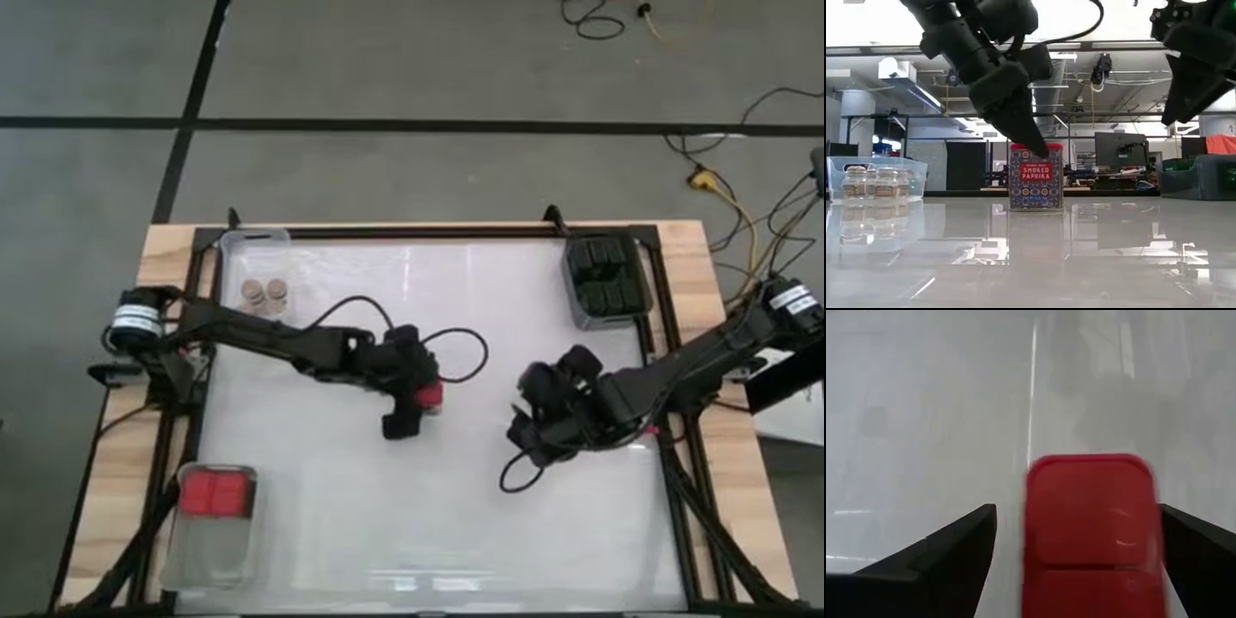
Figure out the distance from the fingertips to the red lid at pixel x=1091, y=523. Measure in millimeters. Number only.
23
